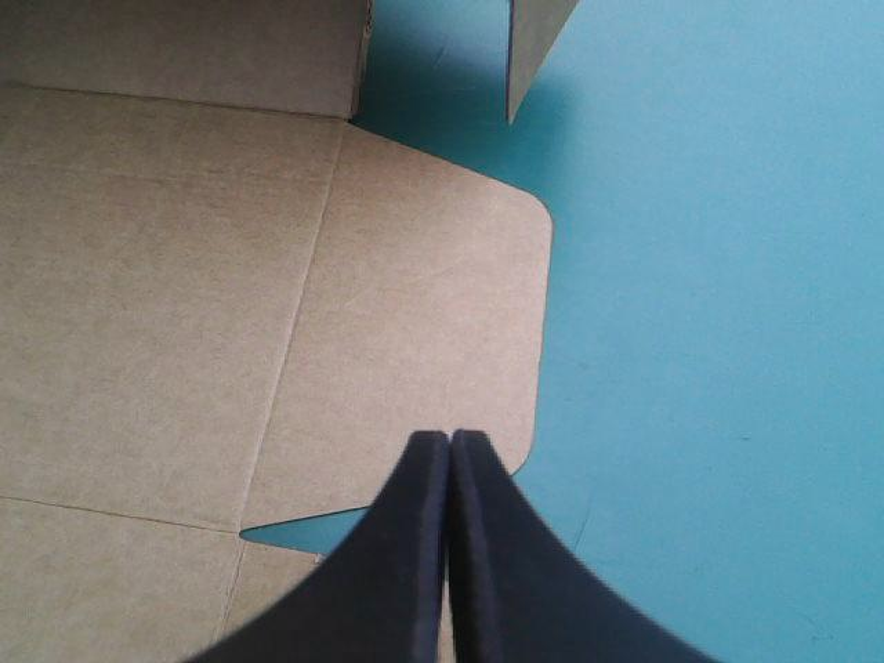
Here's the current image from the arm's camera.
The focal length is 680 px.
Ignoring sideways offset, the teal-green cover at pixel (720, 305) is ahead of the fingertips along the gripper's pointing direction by 5.7 inches.
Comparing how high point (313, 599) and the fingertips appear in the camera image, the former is lower.
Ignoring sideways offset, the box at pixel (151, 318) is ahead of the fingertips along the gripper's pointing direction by 5.9 inches.
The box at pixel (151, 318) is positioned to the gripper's left.
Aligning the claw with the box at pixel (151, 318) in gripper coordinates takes 4.6 inches left and 1.2 inches down.
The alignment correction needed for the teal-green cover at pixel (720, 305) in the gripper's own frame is 4.2 inches right and 0.9 inches down.
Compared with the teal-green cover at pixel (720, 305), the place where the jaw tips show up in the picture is lower.
